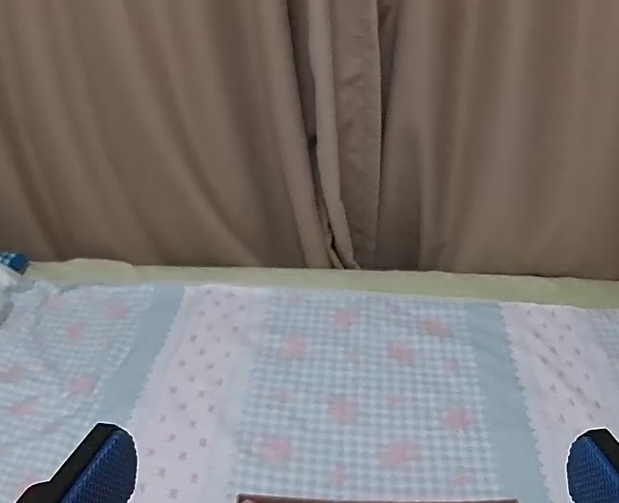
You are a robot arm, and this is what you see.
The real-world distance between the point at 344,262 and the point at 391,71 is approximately 15.4in.
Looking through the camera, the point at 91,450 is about 3.8in away.
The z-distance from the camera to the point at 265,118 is 36.0in.
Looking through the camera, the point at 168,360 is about 31.3in away.
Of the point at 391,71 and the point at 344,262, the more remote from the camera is the point at 344,262.
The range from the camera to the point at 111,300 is 36.5in.
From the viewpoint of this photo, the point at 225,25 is 32.9in away.
